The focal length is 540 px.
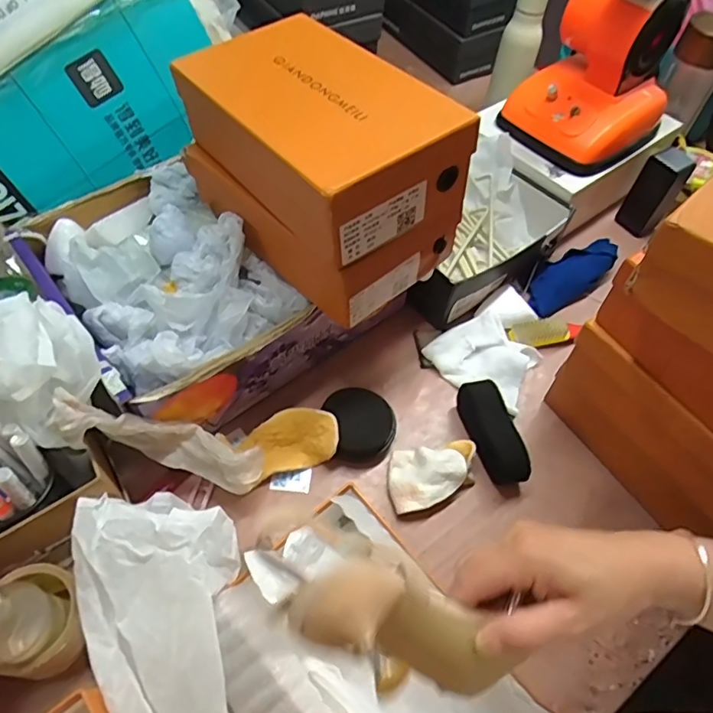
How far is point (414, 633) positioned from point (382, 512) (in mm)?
328

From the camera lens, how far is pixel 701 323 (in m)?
0.424

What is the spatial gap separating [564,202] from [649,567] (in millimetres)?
602

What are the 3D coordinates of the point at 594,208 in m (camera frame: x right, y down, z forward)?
(0.390, -0.243, 0.892)

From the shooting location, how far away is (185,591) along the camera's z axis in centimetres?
45.6

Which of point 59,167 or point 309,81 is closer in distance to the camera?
point 309,81

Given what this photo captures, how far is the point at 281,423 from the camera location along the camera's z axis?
2.071 feet

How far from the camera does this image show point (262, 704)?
445 mm

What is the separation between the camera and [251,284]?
624 millimetres

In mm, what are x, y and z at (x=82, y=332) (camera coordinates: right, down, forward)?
(-253, -22, 501)

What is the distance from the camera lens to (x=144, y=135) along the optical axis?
686mm

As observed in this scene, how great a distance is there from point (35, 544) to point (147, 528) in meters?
0.149

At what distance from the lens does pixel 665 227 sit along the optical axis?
1.289 feet

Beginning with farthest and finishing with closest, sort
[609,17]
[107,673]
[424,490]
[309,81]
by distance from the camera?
1. [609,17]
2. [424,490]
3. [309,81]
4. [107,673]

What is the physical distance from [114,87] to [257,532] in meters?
0.544

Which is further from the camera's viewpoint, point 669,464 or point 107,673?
point 669,464

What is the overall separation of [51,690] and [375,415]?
0.426 metres

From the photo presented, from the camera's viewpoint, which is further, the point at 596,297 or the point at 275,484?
the point at 596,297

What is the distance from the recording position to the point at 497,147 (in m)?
0.824

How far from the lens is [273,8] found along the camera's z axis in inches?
34.60

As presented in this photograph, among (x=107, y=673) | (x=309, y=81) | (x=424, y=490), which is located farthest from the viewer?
(x=424, y=490)

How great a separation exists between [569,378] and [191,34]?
61.9 cm

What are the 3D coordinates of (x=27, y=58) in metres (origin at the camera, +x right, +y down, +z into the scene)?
(-0.350, -0.317, 0.578)
